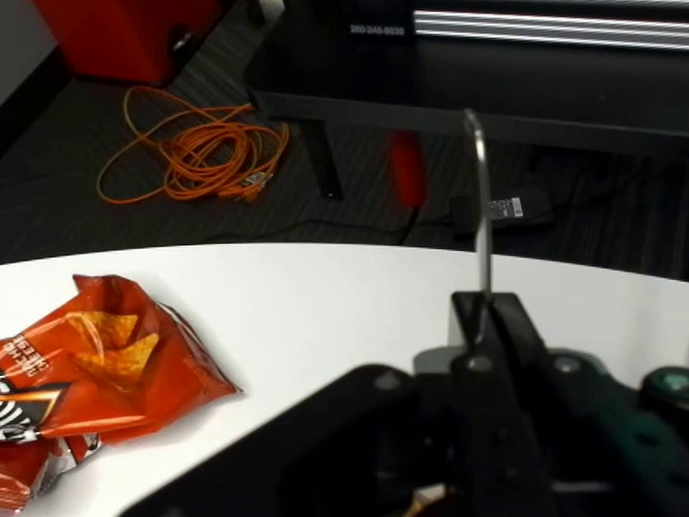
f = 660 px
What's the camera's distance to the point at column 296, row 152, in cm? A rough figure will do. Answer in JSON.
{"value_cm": 161}
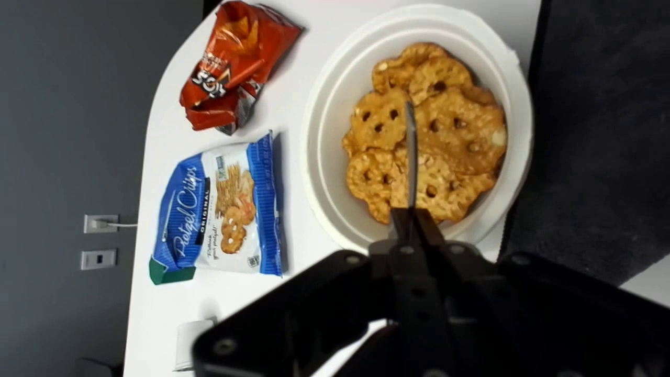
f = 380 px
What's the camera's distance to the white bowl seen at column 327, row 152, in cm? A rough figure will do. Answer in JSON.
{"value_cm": 28}
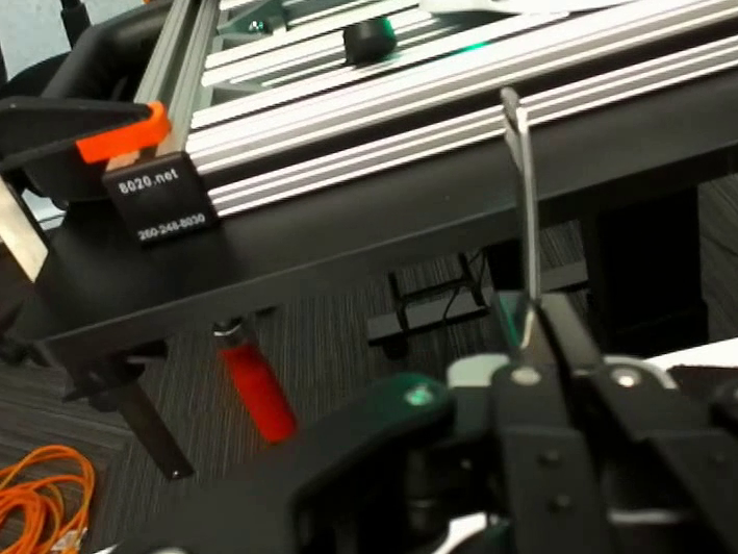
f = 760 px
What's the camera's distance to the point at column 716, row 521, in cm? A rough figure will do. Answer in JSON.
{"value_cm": 9}
